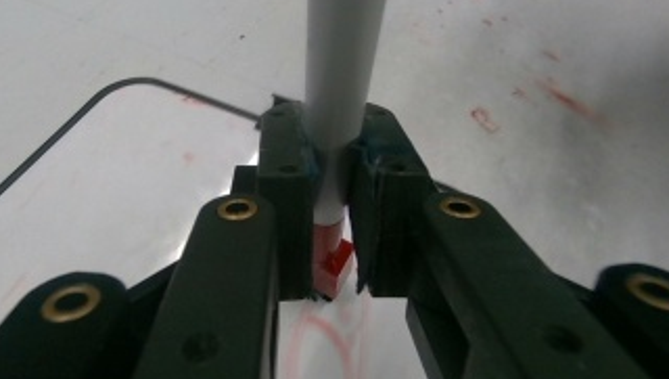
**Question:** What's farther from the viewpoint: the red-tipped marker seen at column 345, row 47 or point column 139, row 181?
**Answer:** Point column 139, row 181.

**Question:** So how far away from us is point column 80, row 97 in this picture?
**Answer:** Around 18.0 cm.

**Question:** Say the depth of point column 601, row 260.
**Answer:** Around 16.5 cm.

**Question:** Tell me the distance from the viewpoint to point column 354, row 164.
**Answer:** Around 9.8 cm.

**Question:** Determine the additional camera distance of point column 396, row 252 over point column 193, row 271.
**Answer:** Around 2.5 cm.

